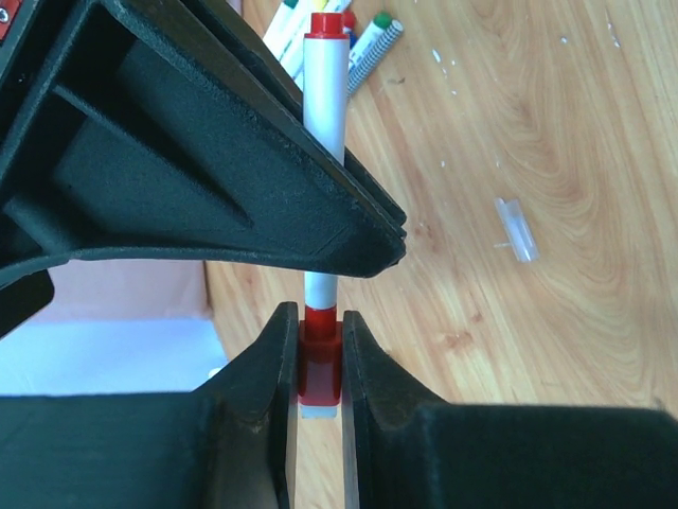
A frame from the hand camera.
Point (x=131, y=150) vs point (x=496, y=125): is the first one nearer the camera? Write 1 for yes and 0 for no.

1

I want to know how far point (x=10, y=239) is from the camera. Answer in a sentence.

Point (x=10, y=239) sits about 4.8 inches away.

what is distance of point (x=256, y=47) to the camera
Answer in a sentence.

That's 4.5 inches.

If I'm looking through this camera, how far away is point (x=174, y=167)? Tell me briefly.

4.0 inches, roughly.

